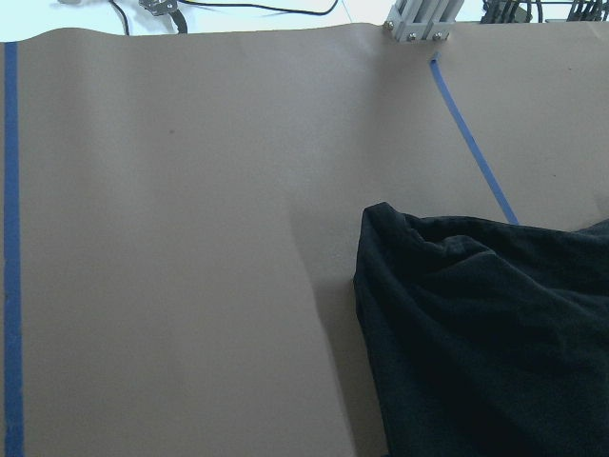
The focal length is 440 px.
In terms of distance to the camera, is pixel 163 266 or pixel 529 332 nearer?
pixel 529 332

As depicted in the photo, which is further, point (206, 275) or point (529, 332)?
point (206, 275)

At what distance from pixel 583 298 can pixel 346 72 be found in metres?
0.293

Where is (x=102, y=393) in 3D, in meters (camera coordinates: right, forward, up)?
(-0.125, 0.273, -0.101)

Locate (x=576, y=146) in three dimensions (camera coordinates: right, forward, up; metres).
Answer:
(0.283, 0.460, 0.089)

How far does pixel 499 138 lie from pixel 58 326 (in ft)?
1.367

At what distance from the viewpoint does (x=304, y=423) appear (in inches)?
11.33

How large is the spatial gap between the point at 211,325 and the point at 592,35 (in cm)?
59.1

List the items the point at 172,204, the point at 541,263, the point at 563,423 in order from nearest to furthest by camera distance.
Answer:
the point at 563,423 < the point at 172,204 < the point at 541,263

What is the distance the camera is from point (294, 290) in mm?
328

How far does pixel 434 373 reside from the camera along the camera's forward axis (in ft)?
0.993

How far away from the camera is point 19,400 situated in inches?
10.37

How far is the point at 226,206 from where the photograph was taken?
1.148ft

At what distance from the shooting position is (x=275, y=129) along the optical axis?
39.5 centimetres

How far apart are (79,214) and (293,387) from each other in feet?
0.649

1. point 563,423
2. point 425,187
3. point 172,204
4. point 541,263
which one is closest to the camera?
point 563,423

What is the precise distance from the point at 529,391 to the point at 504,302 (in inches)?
2.29

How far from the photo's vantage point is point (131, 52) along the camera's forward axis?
0.403 metres

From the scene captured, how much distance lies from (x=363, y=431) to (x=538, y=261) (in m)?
0.201

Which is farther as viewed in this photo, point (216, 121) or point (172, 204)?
point (216, 121)

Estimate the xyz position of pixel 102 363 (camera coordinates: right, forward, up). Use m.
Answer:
(-0.129, 0.281, -0.084)

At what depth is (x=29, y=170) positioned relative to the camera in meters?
0.332

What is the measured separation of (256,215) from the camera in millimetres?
351
